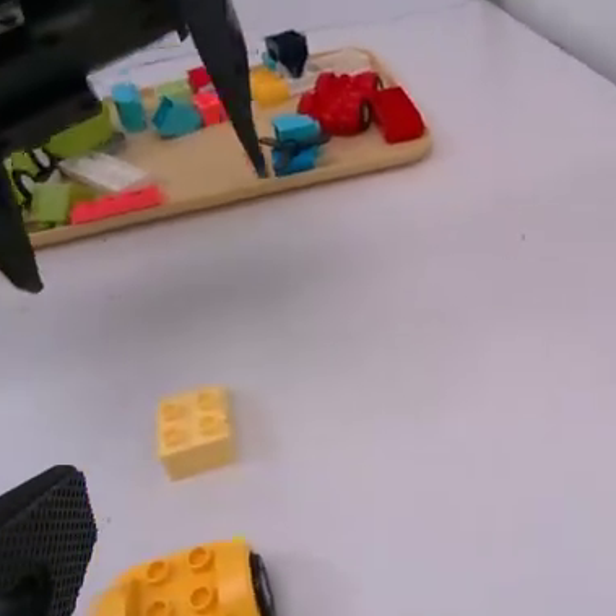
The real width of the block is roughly 3.6 cm.
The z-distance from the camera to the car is 23.1 cm.
